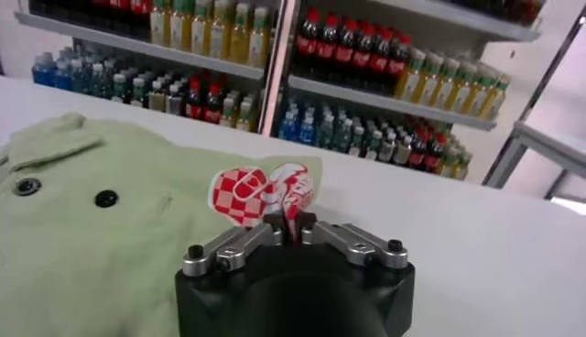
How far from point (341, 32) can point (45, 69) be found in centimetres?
114.5

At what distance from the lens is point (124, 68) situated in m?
1.260

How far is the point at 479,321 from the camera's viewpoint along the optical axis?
0.198 m

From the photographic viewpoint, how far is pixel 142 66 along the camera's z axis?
1331 mm

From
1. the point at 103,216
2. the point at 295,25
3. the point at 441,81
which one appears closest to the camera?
the point at 103,216

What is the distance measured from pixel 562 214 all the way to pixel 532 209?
0.048 m

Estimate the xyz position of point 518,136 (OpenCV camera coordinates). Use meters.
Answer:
(0.799, -0.118, 1.067)

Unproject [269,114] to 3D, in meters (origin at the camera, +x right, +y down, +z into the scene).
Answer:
(-0.098, -0.202, 1.103)

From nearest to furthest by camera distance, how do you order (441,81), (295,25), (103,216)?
1. (103,216)
2. (295,25)
3. (441,81)

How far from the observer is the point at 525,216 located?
36.3 centimetres

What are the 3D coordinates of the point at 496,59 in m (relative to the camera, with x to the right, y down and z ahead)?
(0.910, -0.498, 1.349)

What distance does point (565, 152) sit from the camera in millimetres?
858

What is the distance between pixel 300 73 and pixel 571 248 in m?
0.998

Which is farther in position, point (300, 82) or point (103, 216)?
point (300, 82)

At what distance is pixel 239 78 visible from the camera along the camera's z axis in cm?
137.8

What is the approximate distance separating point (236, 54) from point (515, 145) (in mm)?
1089

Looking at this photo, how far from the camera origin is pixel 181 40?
111.3cm

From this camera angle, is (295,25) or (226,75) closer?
(295,25)

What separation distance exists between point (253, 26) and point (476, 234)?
1088mm

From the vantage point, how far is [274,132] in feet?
3.956

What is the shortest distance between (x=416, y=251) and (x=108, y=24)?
1.306 m

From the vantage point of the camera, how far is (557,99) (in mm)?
1842
